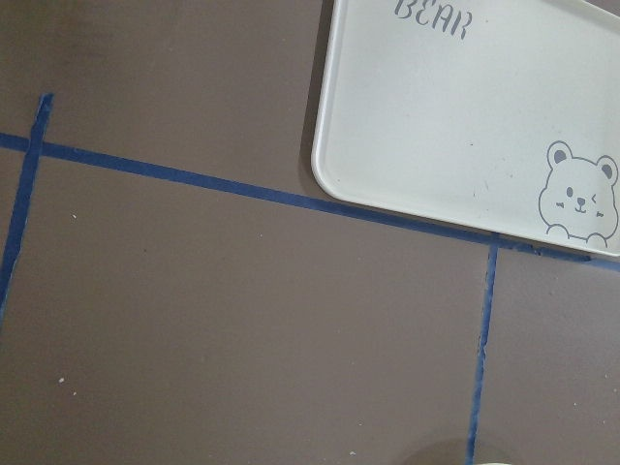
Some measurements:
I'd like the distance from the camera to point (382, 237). The depth of point (382, 237) is 0.400 meters.
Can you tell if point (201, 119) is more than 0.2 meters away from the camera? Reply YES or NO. YES
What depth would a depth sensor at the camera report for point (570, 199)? The photo places point (570, 199) at a depth of 0.472 meters.
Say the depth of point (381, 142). Point (381, 142) lies at roughly 0.401 meters from the camera.
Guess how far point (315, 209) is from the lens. By my estimate, point (315, 209) is 0.380 meters from the camera.
